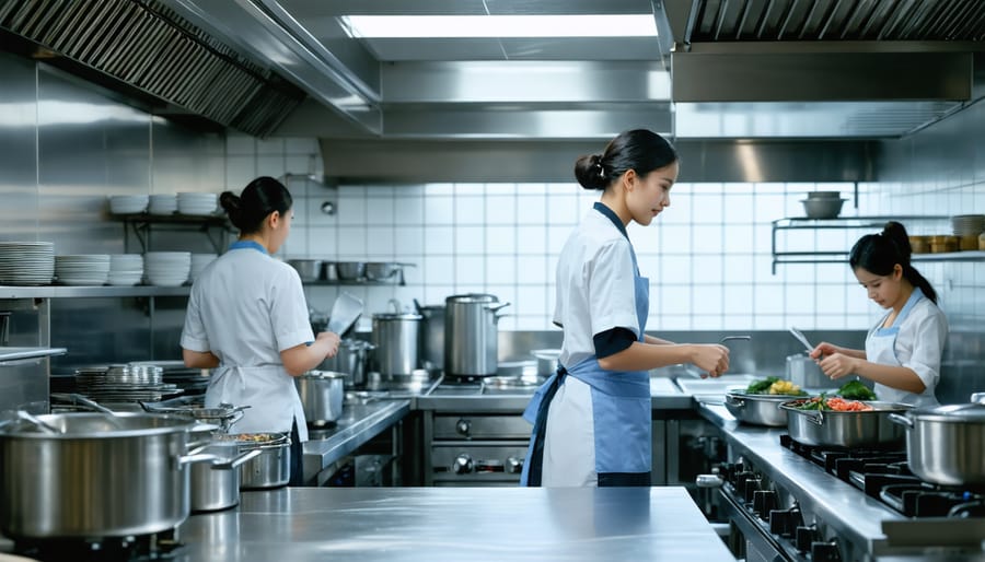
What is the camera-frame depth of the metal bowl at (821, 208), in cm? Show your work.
Edges: (801, 200), (845, 200)
True size across the view ≈ 18.1 cm
Size in the image = 845 - 801 = 44 px
Focal length ≈ 1010 px
Depth = focal length * true size / size in the image = 1010 * 18.1 / 44 = 415.5 cm
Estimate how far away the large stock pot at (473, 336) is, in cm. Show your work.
Edges: (477, 294), (477, 378)
True size across the view ≈ 37.2 cm
Size in the image = 378 - 294 = 84 px
Depth = focal length * true size / size in the image = 1010 * 37.2 / 84 = 447.3 cm
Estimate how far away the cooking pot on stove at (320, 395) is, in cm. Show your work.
Edges: (320, 370), (320, 427)
True size across the view ≈ 19.0 cm
Size in the image = 427 - 370 = 57 px
Depth = focal length * true size / size in the image = 1010 * 19.0 / 57 = 336.7 cm
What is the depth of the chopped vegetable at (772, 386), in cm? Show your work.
Edges: (745, 390), (806, 393)
True size across the view ≈ 20.4 cm
Size in the image = sqrt((806 - 745)^2 + (393 - 390)^2) = 61 px
Depth = focal length * true size / size in the image = 1010 * 20.4 / 61 = 337.8 cm
